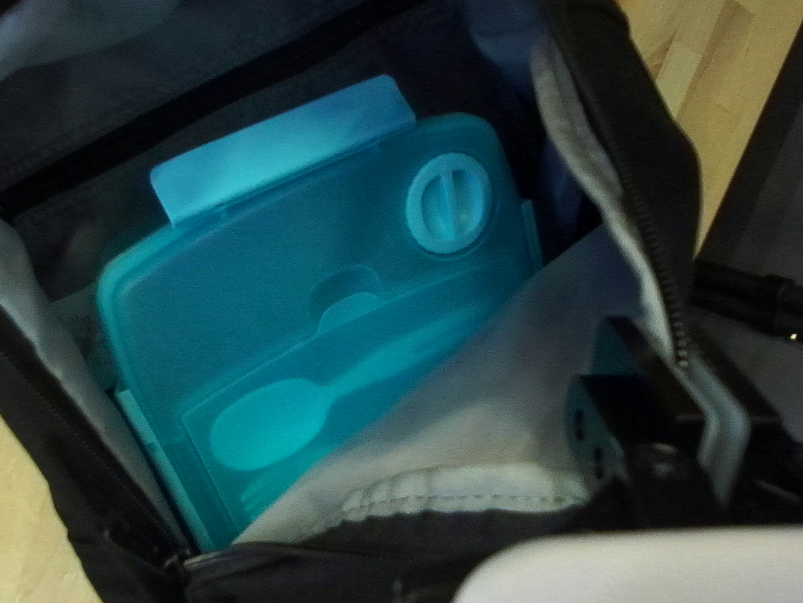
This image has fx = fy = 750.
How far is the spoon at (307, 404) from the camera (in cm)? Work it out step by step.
Real size ≈ 12.4 cm
Edges: (212, 453), (463, 327)
Apparent size = √((463 - 212)² + (453 - 327)²) = 281 px
Distance from the camera = focal length × real size / apparent size = 750 × 12.4 / 281 = 33.1 cm
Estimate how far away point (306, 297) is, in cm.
30.6
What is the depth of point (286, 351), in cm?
31.1
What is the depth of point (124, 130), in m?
0.324
